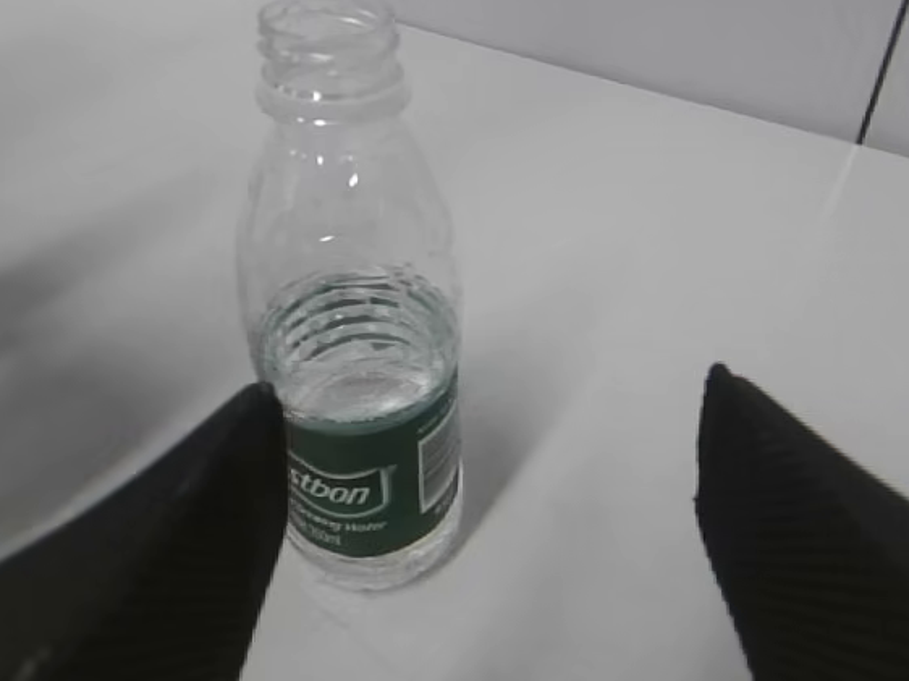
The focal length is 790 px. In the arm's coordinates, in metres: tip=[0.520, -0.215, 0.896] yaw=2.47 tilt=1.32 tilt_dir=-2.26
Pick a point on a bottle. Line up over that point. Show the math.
Bottle: at (356, 392)
Going straight down, the gripper lands: below the picture
Offset right in the picture: about -0.030 m
Offset up in the picture: about 0.053 m
Picture right, in the arm's axes = (cos(yaw), sin(yaw)) = (cos(2.47), sin(2.47)) = (-0.783, 0.622)
Picture up, in the arm's axes = (-sin(yaw), cos(yaw)) = (-0.622, -0.783)
Move = offset right * picture right + offset up * picture up = -0.030 * (-0.783, 0.622) + 0.053 * (-0.622, -0.783) = (-0.009, -0.060) m
New position = tip + move = (0.520, -0.215) + (-0.009, -0.060) = (0.511, -0.275) m
Distance to move = sqrt((-0.009)^2 + (-0.060)^2) = 0.061 m
Lined up before moving (within 0.02 m)? 0.061 >= 0.02, so no
